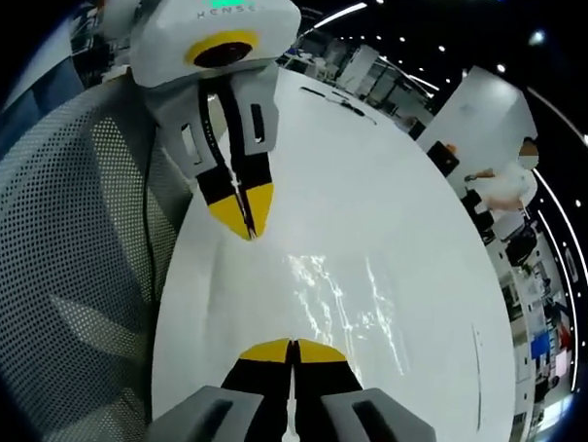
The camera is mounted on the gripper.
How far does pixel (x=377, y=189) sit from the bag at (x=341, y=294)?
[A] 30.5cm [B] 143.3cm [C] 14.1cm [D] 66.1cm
A
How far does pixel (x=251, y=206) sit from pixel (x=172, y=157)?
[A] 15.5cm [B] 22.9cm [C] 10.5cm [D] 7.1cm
D
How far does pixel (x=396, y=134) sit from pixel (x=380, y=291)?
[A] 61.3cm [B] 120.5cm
B
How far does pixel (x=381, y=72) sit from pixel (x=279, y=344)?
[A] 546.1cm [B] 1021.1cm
A
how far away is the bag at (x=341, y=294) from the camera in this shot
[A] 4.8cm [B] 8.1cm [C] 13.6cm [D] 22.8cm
D
